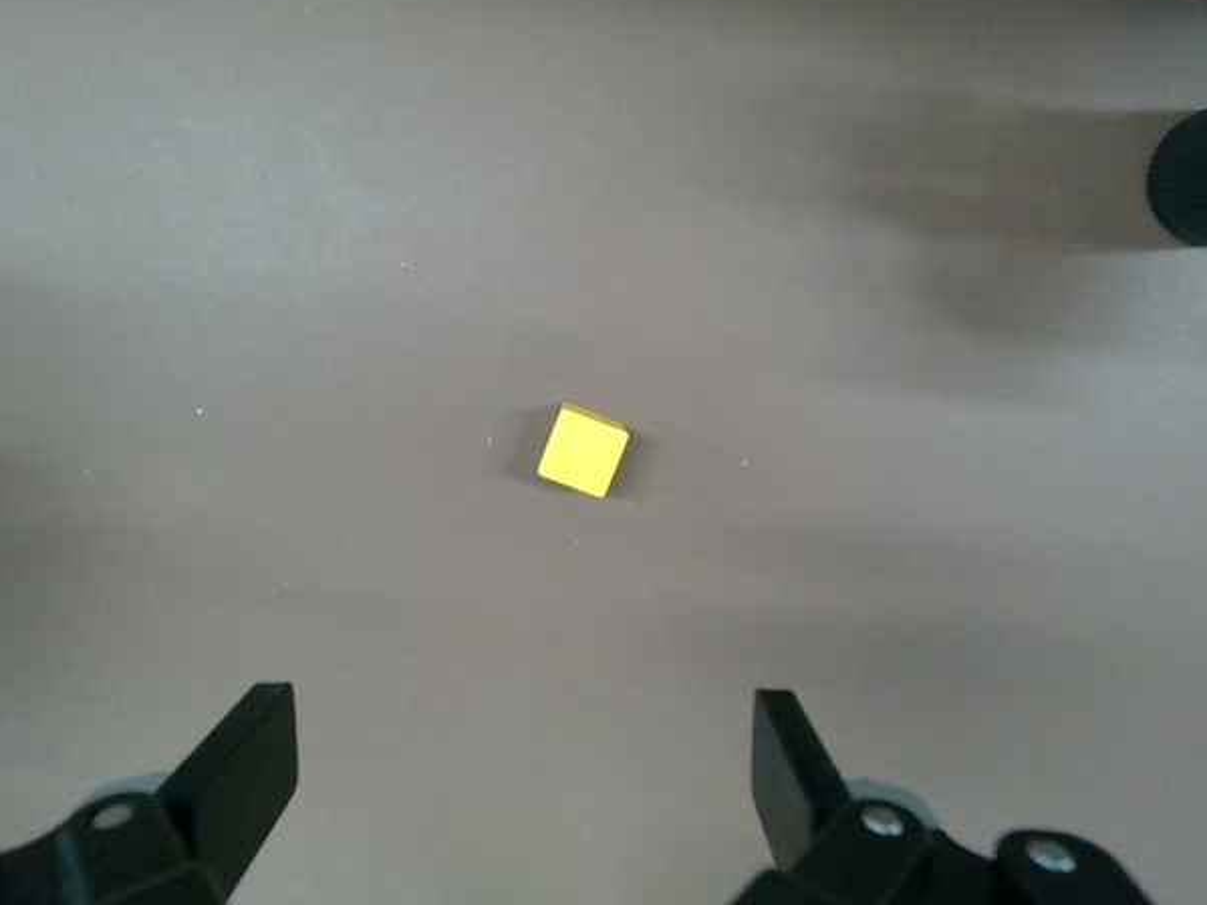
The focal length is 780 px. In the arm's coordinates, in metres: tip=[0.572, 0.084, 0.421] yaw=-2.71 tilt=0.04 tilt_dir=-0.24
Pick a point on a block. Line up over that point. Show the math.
Block: at (585, 450)
Spot straight below the gripper: (579, 460)
Offset right in the image ≈ 0.004 m
Offset up in the image ≈ 0.007 m
Image right, in the arm's axes = (cos(yaw), sin(yaw)) = (cos(-2.71), sin(-2.71)) = (-0.908, -0.418)
Image up, in the arm's axes = (-sin(yaw), cos(yaw)) = (0.418, -0.908)
Move = offset right × image right + offset up × image up = 0.004 × (-0.908, -0.418) + 0.007 × (0.418, -0.908) = (-0.001, -0.008) m
Target = tip + move = (0.572, 0.084) + (-0.001, -0.008) = (0.571, 0.076) m
Length of the move = √((-0.001)² + (-0.008)²) = 0.008 m
Lined up before the move (within 0.02 m)? 0.008 < 0.02, so yes
